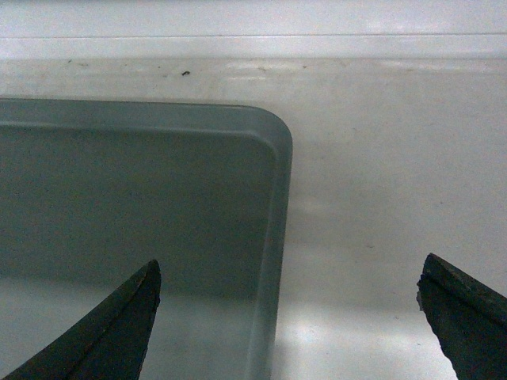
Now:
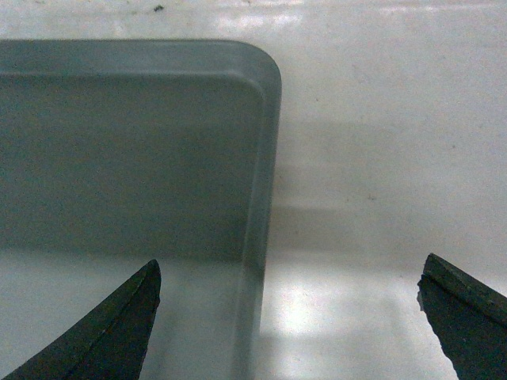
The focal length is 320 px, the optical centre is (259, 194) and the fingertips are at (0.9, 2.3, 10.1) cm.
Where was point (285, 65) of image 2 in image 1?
[295, 127]
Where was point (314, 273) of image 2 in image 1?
[319, 313]
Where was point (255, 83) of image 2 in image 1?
[269, 142]
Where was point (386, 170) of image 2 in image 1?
[382, 222]
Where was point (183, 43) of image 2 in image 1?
[207, 107]
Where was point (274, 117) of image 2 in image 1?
[285, 172]
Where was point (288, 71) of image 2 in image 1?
[298, 132]
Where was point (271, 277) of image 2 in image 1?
[282, 314]
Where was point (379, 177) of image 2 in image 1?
[376, 228]
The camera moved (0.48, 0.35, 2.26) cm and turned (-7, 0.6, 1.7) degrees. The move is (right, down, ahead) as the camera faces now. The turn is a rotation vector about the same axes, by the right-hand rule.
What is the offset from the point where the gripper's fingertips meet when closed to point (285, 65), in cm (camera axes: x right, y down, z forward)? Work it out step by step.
Same point in image 1: (295, 127)
Lens distortion: small
With the camera's turn undone = (295, 127) rotated by (7, -0.6, -1.7) degrees = (290, 84)
Parallax in y = 84 - 65 = 19 px
Pixels from centre = 84 - 194 = -110 px
Depth = (focal length * move down - pixels from centre * move ahead) / parallax = (320 * 0.35 - (-110) * 2.26) / 19 = (112 - (-248.6)) / 19 = 360.6 / 19 = 19.0 cm
Right of the camera = (x - centre x) * depth / focal length = (285 - 259) * 19.0 / 320 = 1.5 cm
Down from the camera = (y - centre y) * depth / focal length = (65 - 194) * 19.0 / 320 = -7.7 cm
From the fingertips = (right, down, depth) - fingertips = (1.5, -7.7, 19.0) - (0.9, 2.3, 10.1) = (0.6, -10.0, 8.9) cm
Is that point where the fingertips would close? no
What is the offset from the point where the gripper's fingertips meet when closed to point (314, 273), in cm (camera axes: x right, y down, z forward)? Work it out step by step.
Same point in image 1: (319, 313)
Lens distortion: small
With the camera's turn undone = (319, 313) rotated by (7, -0.6, -1.7) degrees = (316, 268)
Parallax in y = 268 - 273 = -5 px, too small to triangulate
Estimated depth ≈ 12.6 cm
Right of the camera = (x - centre x) * depth / focal length = (314 - 259) * 12.6 / 320 = 2.2 cm
Down from the camera = (y - centre y) * depth / focal length = (273 - 194) * 12.6 / 320 = 3.1 cm
From the fingertips = (right, down, depth) - fingertips = (2.2, 3.1, 12.6) - (0.9, 2.3, 10.1) = (1.3, 0.8, 2.5) cm
Is that point where the fingertips would close? no
